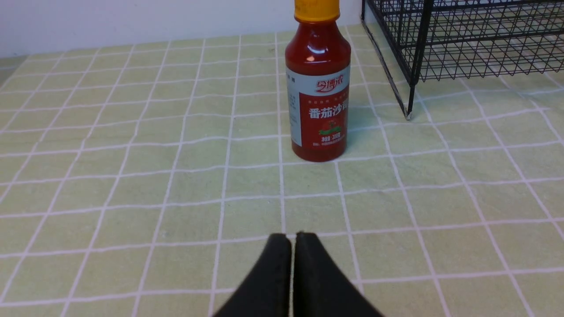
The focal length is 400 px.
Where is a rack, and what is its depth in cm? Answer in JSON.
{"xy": [439, 30], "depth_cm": 52.0}
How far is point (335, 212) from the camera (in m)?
0.307
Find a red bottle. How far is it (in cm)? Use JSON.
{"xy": [318, 49], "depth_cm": 29.1}
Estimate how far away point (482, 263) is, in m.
0.267
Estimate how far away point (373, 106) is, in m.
0.407
